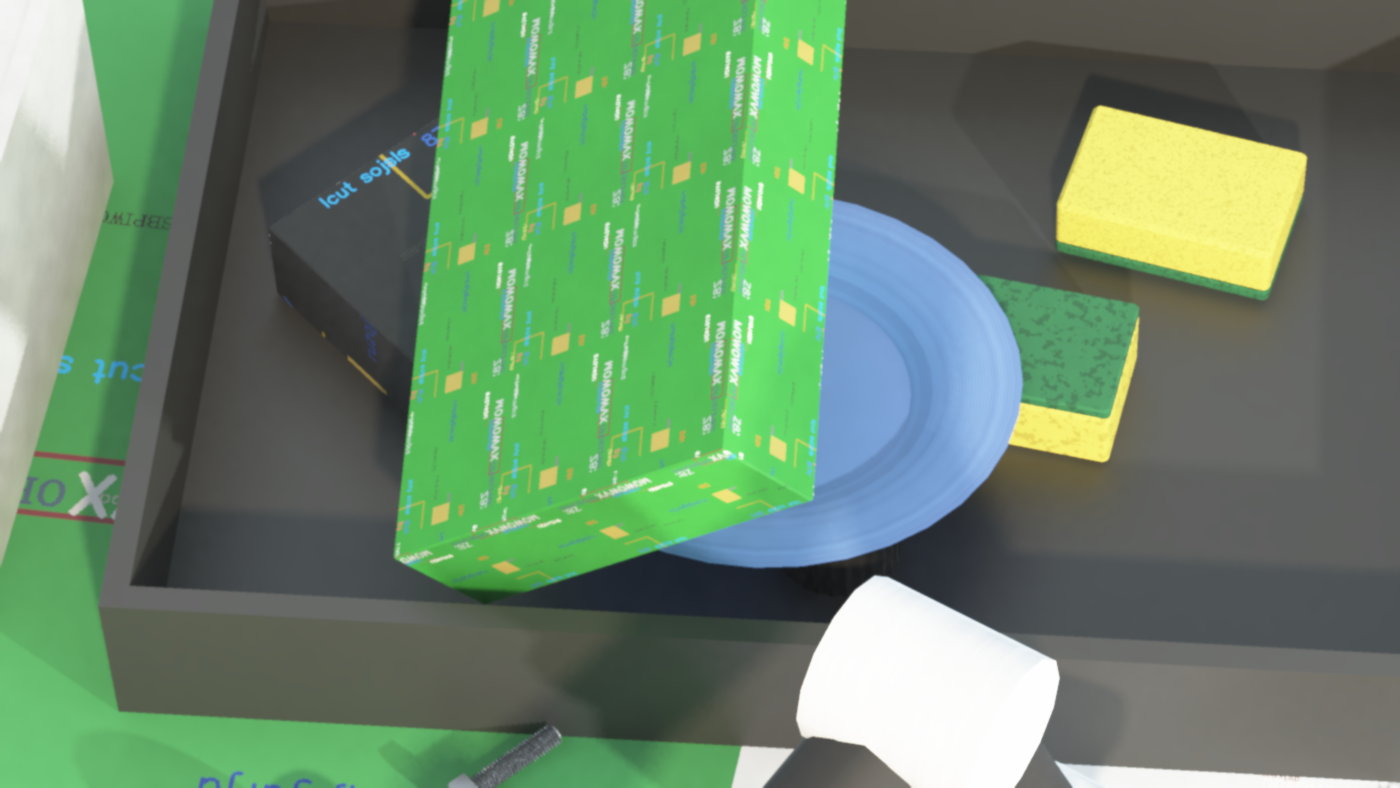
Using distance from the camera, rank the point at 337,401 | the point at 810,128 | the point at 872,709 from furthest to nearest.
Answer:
the point at 337,401
the point at 810,128
the point at 872,709

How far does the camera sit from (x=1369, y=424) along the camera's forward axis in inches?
91.15

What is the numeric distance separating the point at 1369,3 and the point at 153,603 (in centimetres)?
62.6

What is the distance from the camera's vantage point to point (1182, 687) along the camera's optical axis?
2.163 meters

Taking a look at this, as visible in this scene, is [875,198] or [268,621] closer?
[268,621]

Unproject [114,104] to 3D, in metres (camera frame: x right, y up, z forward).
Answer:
(-0.269, 0.133, 2.453)

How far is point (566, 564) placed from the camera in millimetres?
2174

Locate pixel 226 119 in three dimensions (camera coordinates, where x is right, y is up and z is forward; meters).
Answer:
(-0.210, 0.122, 2.372)

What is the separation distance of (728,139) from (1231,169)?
0.317 m

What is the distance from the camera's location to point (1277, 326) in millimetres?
2350

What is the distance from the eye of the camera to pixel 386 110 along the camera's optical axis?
2.442 meters

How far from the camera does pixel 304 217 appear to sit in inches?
92.26

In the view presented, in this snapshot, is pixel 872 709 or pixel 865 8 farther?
pixel 865 8

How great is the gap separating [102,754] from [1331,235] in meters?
0.594

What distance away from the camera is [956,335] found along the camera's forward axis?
2.291 meters

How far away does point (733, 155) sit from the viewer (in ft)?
7.003

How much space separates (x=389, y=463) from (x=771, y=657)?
0.760 ft

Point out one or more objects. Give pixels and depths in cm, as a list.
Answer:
- bolt (511,761): 220.8 cm
